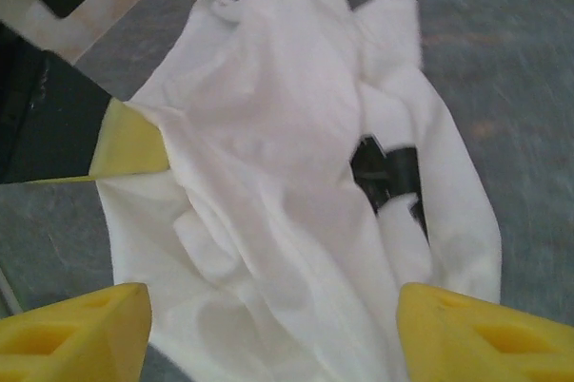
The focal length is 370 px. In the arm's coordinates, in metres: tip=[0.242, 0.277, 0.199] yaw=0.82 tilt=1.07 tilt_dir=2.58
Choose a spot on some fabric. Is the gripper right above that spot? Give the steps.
Fabric: pixel (267, 259)
Going straight down, the gripper lands at: (345, 349)
Error right in the picture ≈ -0.030 m
Error up in the picture ≈ 0.039 m
Picture right, in the arm's axes = (cos(yaw), sin(yaw)) = (cos(0.82), sin(0.82)) = (0.682, 0.731)
Picture up, in the arm's axes = (-sin(yaw), cos(yaw)) = (-0.731, 0.682)
Move = error right · picture right + error up · picture up = -0.030 · (0.682, 0.731) + 0.039 · (-0.731, 0.682) = (-0.049, 0.005) m
Target = tip + move = (0.242, 0.277) + (-0.049, 0.005) = (0.193, 0.282) m
Distance to move = √((-0.049)² + 0.005²) = 0.049 m
Lined up (within 0.02 m)? 0.049 ≥ 0.02, so no
